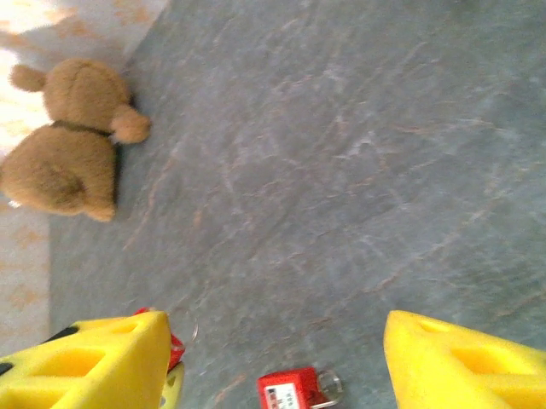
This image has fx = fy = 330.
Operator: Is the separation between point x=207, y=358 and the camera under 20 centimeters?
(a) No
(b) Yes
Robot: a
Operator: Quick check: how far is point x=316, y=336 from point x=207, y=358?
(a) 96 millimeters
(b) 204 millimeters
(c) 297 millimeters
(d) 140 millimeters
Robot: d
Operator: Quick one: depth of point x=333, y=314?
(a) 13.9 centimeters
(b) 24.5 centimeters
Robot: b
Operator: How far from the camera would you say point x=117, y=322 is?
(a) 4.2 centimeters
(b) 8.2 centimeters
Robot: b
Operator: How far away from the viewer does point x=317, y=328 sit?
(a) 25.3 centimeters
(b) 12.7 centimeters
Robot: a
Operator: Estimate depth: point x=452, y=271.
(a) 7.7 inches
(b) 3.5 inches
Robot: a
